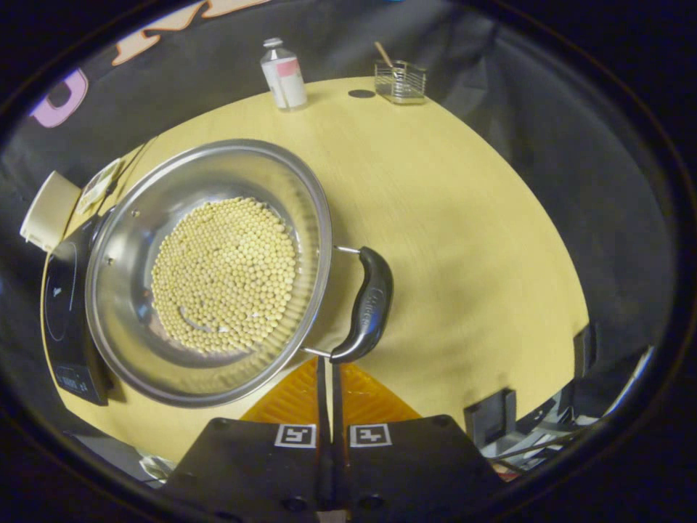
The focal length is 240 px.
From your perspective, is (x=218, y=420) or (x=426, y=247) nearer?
(x=218, y=420)

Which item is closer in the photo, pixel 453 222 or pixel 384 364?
pixel 384 364

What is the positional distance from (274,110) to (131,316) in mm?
463

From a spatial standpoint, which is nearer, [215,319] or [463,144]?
[215,319]

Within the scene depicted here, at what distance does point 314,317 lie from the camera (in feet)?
0.440

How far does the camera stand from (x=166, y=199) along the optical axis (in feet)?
0.700

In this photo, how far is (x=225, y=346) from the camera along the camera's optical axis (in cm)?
18.5

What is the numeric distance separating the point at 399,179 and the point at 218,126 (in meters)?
0.390

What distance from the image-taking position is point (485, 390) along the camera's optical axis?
0.167 m

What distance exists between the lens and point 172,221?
0.232 metres

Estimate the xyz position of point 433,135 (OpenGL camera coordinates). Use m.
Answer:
(0.140, 0.226, -0.306)

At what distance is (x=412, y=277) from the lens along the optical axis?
215 millimetres

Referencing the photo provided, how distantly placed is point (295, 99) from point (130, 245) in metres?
0.380

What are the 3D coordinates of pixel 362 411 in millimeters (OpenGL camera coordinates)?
(8, -72, -80)

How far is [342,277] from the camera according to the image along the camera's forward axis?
0.703ft

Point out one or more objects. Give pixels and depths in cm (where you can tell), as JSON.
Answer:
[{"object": "wooden table", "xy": [455, 240], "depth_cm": 23.0}, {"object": "wire holder", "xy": [401, 80]}, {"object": "steel pot", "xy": [208, 269], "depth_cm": 21.6}, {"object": "bottle", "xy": [284, 73]}]

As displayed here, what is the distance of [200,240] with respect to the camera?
0.225 metres

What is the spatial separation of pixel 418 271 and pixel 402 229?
51 mm
